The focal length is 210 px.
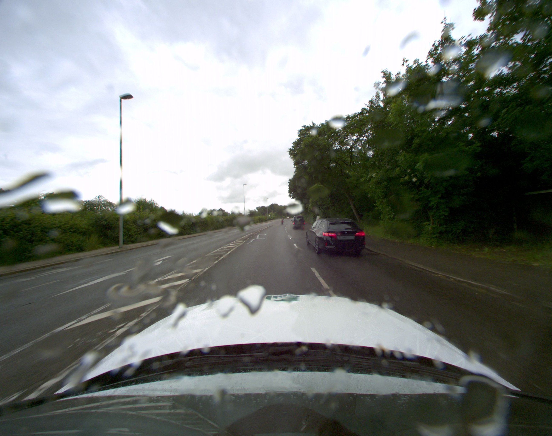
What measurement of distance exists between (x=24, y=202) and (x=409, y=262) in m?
22.0

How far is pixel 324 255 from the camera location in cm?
759

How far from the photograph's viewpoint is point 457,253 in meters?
7.12

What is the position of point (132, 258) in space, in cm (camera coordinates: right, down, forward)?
(-662, 185, 929)

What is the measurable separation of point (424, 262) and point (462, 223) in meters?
4.27

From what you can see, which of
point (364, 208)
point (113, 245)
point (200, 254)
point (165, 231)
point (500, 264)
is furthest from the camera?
point (165, 231)

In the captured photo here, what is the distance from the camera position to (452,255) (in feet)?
22.5

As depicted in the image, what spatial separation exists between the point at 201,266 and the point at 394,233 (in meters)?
10.8

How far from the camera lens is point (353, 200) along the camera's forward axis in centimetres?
1904

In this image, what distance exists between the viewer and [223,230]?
3301cm

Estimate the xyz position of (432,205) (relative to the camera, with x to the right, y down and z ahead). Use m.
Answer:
(7.00, -0.52, 9.46)

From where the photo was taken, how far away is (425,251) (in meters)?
7.78

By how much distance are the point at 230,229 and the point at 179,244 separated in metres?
22.5

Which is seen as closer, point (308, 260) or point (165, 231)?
point (308, 260)

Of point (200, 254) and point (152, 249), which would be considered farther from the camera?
point (152, 249)

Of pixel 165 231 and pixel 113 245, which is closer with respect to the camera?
pixel 113 245

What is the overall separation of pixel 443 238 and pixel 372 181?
161 inches

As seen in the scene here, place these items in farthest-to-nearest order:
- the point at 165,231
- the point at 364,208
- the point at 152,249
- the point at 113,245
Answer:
1. the point at 165,231
2. the point at 364,208
3. the point at 113,245
4. the point at 152,249

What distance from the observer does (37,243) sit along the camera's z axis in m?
9.90

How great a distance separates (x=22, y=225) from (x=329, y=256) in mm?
13958

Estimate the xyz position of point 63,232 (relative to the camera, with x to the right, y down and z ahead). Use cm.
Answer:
(-1248, 91, 1192)

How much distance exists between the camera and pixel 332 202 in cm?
2328

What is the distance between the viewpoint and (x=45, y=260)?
9577 millimetres
